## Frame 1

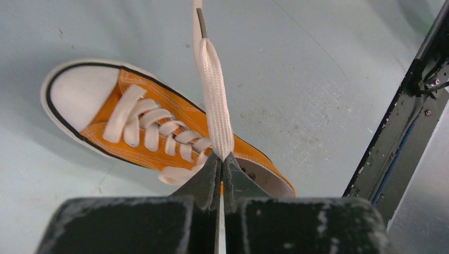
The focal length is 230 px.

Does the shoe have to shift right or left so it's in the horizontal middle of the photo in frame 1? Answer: right
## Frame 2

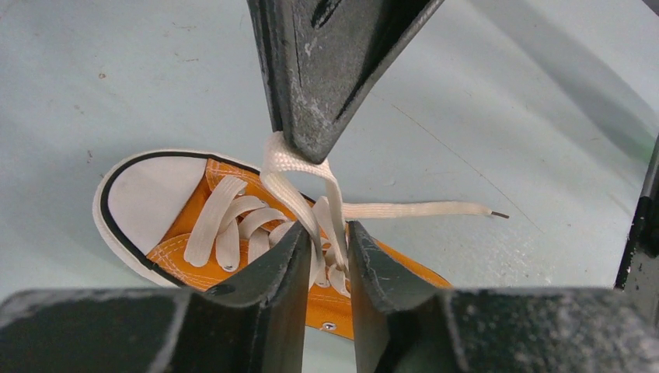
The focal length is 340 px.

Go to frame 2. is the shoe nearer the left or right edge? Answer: left
